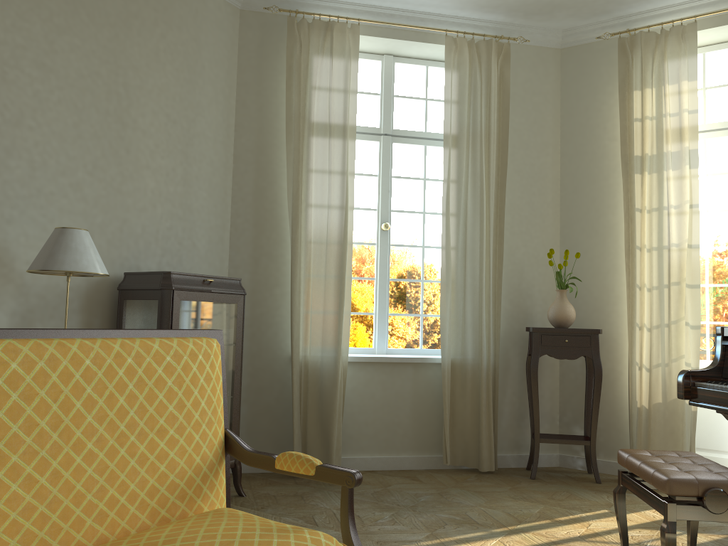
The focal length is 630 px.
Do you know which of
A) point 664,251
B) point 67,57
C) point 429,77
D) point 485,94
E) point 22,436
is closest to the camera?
point 22,436

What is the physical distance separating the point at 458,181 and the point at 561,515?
8.18ft

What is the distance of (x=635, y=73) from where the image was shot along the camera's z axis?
4.85m

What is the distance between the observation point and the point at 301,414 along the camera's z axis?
4.58 m

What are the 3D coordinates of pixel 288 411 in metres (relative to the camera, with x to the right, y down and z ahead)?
(-0.56, 1.03, 4.71)

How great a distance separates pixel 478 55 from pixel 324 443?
3.24 m

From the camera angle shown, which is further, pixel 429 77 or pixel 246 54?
pixel 429 77

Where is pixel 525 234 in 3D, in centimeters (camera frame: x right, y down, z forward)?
(133, -32, 519)

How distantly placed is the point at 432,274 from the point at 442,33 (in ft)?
6.48

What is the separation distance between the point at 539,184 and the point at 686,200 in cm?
111

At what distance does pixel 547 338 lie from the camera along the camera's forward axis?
15.5 feet

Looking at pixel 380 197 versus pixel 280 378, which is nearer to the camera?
pixel 280 378

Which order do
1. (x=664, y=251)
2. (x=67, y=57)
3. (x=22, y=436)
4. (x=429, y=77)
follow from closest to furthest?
(x=22, y=436)
(x=67, y=57)
(x=664, y=251)
(x=429, y=77)

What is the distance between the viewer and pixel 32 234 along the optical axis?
347cm

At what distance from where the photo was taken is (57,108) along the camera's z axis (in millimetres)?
3601

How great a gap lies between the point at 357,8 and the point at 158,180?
6.93 ft

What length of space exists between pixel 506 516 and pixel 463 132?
282 cm

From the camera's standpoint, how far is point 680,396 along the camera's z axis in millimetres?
3436

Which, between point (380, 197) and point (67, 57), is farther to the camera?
point (380, 197)

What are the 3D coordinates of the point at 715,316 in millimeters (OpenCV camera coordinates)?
(2710, 332, 4860)

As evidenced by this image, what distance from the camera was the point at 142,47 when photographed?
13.4 ft

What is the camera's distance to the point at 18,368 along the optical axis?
1.50m

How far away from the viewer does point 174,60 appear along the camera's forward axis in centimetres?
431
